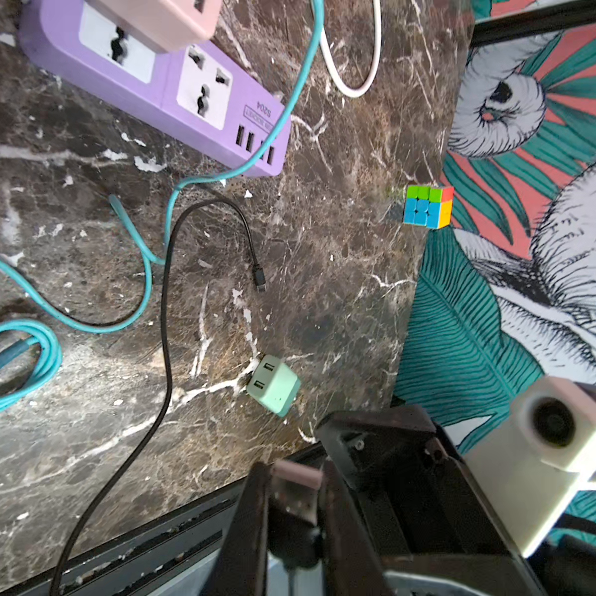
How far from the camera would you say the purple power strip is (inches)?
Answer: 5.5
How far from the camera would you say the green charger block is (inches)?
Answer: 12.2
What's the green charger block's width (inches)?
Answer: 1.9
